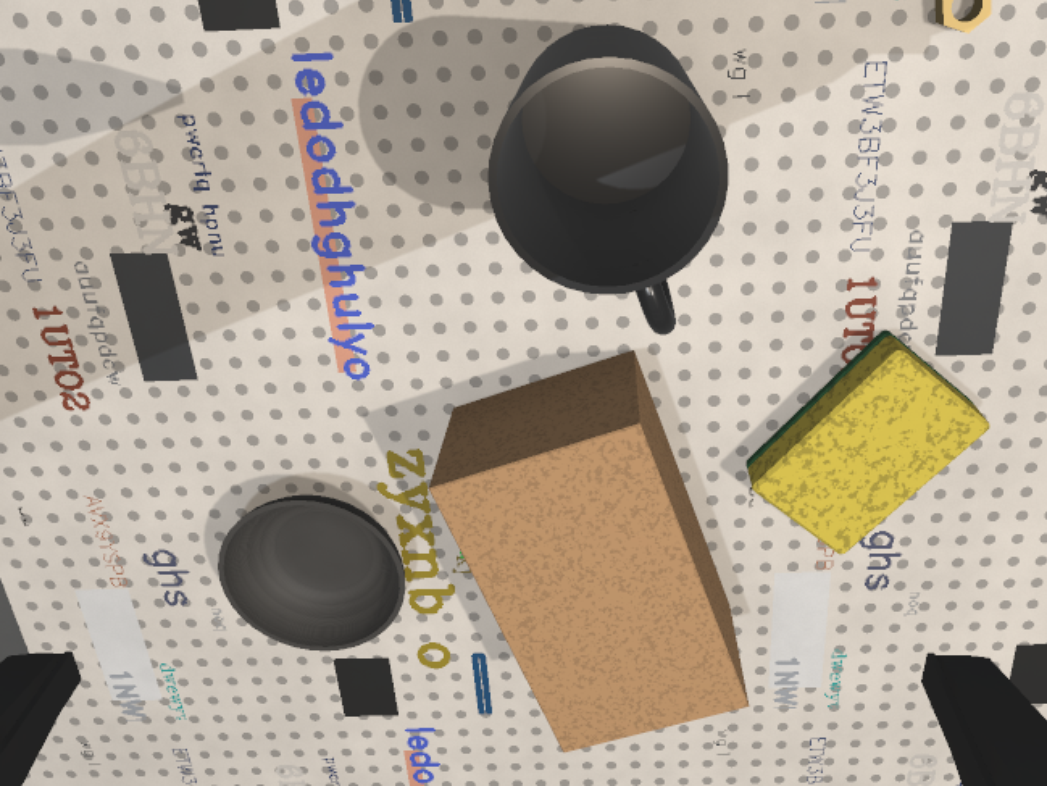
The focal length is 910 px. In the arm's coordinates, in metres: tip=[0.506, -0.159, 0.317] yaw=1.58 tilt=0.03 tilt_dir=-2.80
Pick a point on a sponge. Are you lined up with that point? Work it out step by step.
Sponge: pixel (865, 444)
Where the gripper would land: (575, 112)
Error right in the image ≈ 0.140 m
Error up in the image ≈ -0.155 m
Image right, in the arm's axes = (cos(yaw), sin(yaw)) = (cos(1.58), sin(1.58)) = (-0.009, 1.000)
Image up, in the arm's axes = (-sin(yaw), cos(yaw)) = (-1.000, -0.009)
Move = error right × image right + error up × image up = 0.140 × (-0.009, 1.000) + (-0.155) × (-1.000, -0.009) = (0.154, 0.141) m
Target = tip + move = (0.506, -0.159) + (0.154, 0.141) = (0.660, -0.018) m
Distance to move = √(0.154² + 0.141²) = 0.209 m
Lined up (within 0.02 m)? 0.209 ≥ 0.02, so no
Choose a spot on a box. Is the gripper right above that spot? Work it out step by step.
Box: pixel (591, 554)
Where the gripper would land: (575, 112)
Error right in the image ≈ 0.007 m
Error up in the image ≈ -0.183 m
Image right, in the arm's axes = (cos(yaw), sin(yaw)) = (cos(1.58), sin(1.58)) = (-0.009, 1.000)
Image up, in the arm's axes = (-sin(yaw), cos(yaw)) = (-1.000, -0.009)
Move = error right × image right + error up × image up = 0.007 × (-0.009, 1.000) + (-0.183) × (-1.000, -0.009) = (0.183, 0.009) m
Target = tip + move = (0.506, -0.159) + (0.183, 0.009) = (0.689, -0.150) m
Distance to move = √(0.183² + 0.009²) = 0.183 m
Lined up (within 0.02 m)? 0.183 ≥ 0.02, so no
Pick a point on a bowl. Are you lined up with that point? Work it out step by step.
Bowl: pixel (312, 573)
Where the gripper would land: (575, 112)
Error right in the image ≈ -0.150 m
Error up in the image ≈ -0.252 m
Image right, in the arm's axes = (cos(yaw), sin(yaw)) = (cos(1.58), sin(1.58)) = (-0.009, 1.000)
Image up, in the arm's axes = (-sin(yaw), cos(yaw)) = (-1.000, -0.009)
Move = error right × image right + error up × image up = -0.150 × (-0.009, 1.000) + (-0.252) × (-1.000, -0.009) = (0.253, -0.148) m
Target = tip + move = (0.506, -0.159) + (0.253, -0.148) = (0.759, -0.307) m
Distance to move = √(0.253² + (-0.148)²) = 0.293 m
Lined up (within 0.02 m)? 0.293 ≥ 0.02, so no
